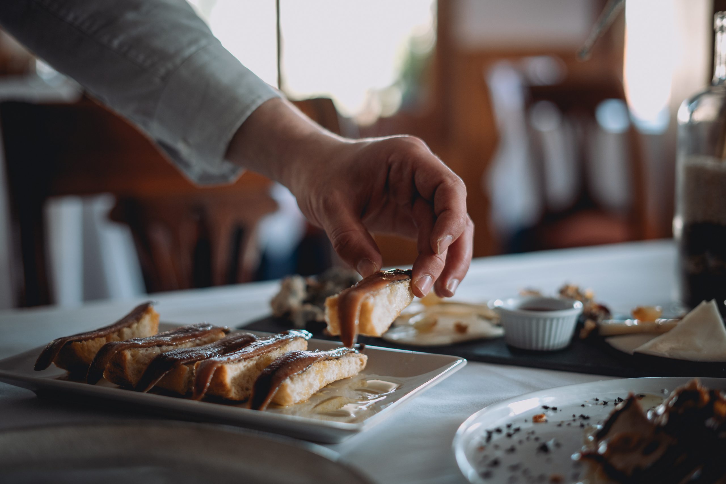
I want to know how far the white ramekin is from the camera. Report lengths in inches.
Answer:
Its depth is about 27.2 in.
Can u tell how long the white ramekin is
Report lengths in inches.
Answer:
Maybe 2.4 in.
